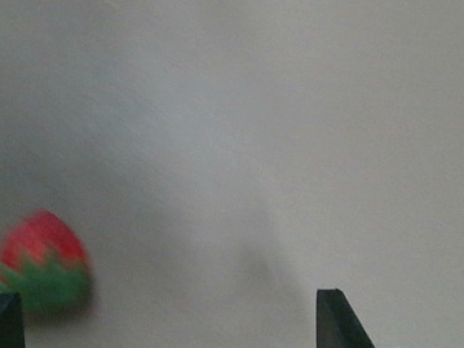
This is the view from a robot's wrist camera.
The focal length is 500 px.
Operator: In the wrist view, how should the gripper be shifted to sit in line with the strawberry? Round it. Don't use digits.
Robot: Left: five centimetres / up: one centimetre.
